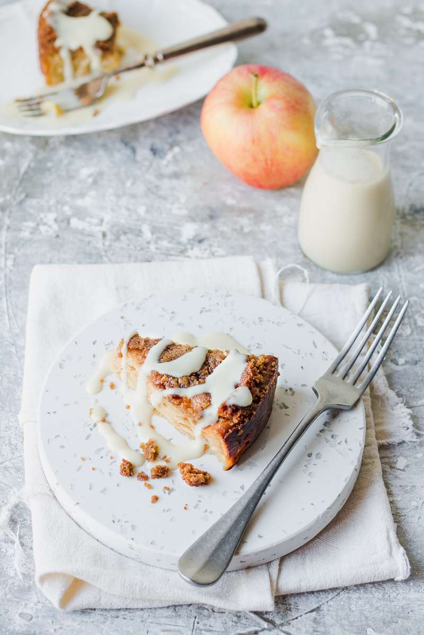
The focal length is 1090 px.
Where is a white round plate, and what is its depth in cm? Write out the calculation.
Location: (168, 517)
Edges: (38, 433), (363, 441)
Apparent size = √((363 − 38)² + (441 − 433)²) = 325 px
Actual size ≈ 15.5 cm
Depth = focal length × actual size ÷ apparent size = 1090 × 15.5 ÷ 325 = 52.0 cm
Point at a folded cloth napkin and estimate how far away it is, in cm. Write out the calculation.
Location: (153, 587)
Edges: (33, 272), (328, 587)
Apparent size = √((328 − 33)² + (587 − 272)²) = 432 px
Actual size ≈ 20.3 cm
Depth = focal length × actual size ÷ apparent size = 1090 × 20.3 ÷ 432 = 51.2 cm
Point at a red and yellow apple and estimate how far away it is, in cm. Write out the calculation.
Location: (261, 125)
Edges: (229, 72), (293, 182)
Apparent size = √((293 − 229)² + (182 − 72)²) = 127 px
Actual size ≈ 7.8 cm
Depth = focal length × actual size ÷ apparent size = 1090 × 7.8 ÷ 127 = 66.9 cm
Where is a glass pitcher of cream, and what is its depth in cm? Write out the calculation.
Location: (351, 182)
Edges: (339, 272), (361, 89)
Apparent size = √((361 − 339)² + (272 − 89)²) = 184 px
Actual size ≈ 10.3 cm
Depth = focal length × actual size ÷ apparent size = 1090 × 10.3 ÷ 184 = 61.0 cm
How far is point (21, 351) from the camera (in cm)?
59.5
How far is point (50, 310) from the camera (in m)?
0.596
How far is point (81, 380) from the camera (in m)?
0.548
